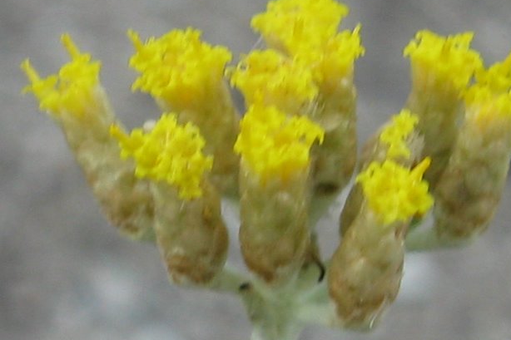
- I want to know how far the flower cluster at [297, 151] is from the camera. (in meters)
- The depth is 0.033 meters.
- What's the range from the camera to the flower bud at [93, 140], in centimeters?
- 3.6 centimeters or so.
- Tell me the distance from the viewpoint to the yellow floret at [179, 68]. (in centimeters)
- 3.5 centimeters or so.
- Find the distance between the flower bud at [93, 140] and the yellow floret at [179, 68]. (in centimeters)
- Roughly 0.3 centimeters in a straight line.
